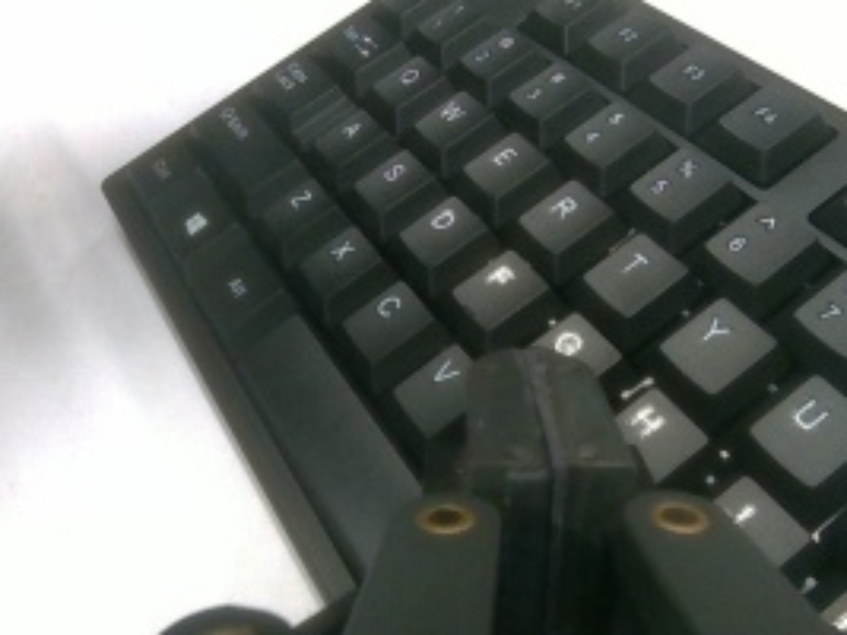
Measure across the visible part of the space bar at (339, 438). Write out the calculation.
Physical size ≈ 1.7 cm
Edge pixels: (290, 468), (372, 419)
Size in pixels = √((372 - 290)² + (468 - 419)²) = 96 px
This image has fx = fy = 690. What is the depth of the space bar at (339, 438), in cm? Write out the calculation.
Depth = focal length · physical size / size in pixels = 690 · 1.7 / 96 = 12.2 cm
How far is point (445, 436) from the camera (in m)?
0.107
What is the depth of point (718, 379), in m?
0.106
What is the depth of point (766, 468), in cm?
10.0
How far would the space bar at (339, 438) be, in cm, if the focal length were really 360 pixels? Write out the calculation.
Depth = focal length · physical size / size in pixels = 360 · 1.7 / 96 = 6.4 cm
